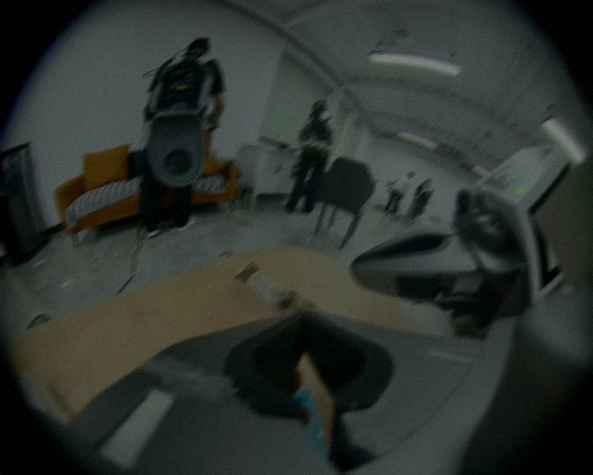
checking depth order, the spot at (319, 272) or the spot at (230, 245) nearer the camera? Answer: the spot at (319, 272)
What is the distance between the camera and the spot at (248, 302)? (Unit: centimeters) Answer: 22 centimeters
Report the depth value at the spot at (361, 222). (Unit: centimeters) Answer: 247 centimeters
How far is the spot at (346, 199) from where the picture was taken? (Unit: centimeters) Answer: 113 centimeters
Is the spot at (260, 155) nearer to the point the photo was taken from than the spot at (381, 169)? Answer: yes
